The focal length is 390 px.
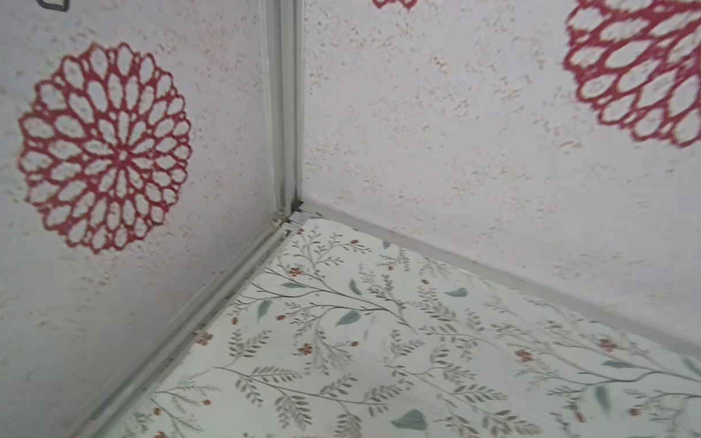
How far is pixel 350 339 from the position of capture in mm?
401

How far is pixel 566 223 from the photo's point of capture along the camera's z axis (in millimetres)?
468

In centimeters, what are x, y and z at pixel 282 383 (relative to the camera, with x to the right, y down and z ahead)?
(-6.7, 14.8, 35.4)

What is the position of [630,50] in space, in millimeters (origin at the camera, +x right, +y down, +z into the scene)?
(236, -131, 376)

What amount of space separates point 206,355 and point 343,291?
167 mm

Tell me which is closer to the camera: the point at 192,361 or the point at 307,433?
the point at 307,433

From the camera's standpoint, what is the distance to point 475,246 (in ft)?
1.736

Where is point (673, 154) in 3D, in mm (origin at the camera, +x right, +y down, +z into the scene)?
(292, -52, 399)

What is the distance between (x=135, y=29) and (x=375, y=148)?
299 mm

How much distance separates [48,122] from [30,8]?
0.068m

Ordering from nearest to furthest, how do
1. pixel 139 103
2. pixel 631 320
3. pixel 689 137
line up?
pixel 139 103 → pixel 689 137 → pixel 631 320

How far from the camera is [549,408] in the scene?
14.37 inches

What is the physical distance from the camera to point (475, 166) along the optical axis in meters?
0.481

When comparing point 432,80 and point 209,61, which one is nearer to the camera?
point 209,61

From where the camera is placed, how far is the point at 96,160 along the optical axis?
314 mm

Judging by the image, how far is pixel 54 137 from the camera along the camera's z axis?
276 millimetres

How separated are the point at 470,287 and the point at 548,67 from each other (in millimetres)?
225

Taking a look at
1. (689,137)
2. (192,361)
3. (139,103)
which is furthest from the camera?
(689,137)

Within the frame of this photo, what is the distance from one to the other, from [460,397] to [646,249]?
0.258 metres

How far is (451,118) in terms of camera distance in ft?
1.530

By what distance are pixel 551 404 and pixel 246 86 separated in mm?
453

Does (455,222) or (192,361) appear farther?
(455,222)

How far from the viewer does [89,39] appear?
0.285 m
